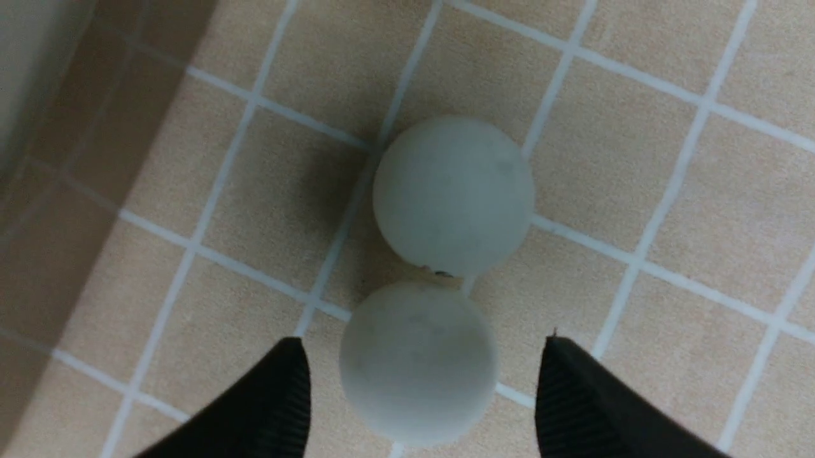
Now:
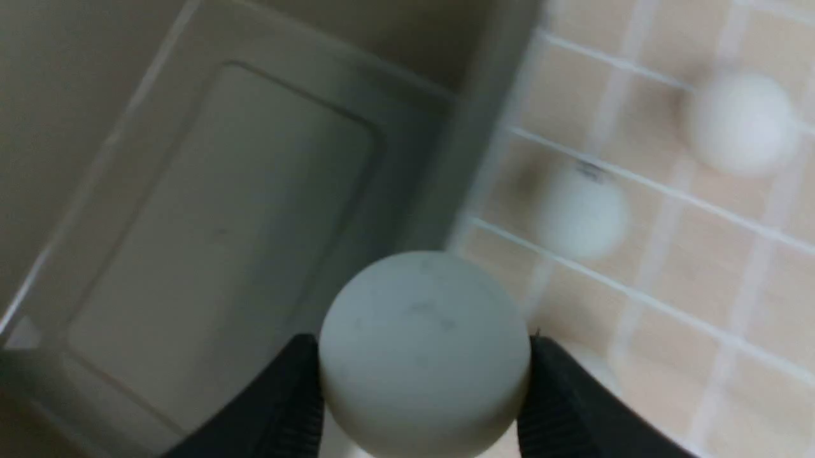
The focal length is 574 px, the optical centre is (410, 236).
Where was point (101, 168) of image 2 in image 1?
out of view
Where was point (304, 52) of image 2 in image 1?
out of view
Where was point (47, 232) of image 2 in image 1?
out of view
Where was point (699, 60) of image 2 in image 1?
out of view
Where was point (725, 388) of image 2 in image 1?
[705, 196]
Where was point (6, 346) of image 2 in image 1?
out of view
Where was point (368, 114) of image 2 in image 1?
out of view
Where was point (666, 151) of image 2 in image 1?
out of view
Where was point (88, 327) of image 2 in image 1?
out of view
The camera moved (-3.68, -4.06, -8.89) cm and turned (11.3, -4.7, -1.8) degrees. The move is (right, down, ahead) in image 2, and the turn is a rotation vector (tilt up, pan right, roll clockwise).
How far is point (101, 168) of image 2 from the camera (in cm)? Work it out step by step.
Match in image 1: out of view, so can't triangulate
Depth by eye ≈ 30.0 cm
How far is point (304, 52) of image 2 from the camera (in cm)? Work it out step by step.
Match in image 1: out of view, so can't triangulate
Depth by eye ≈ 29.2 cm
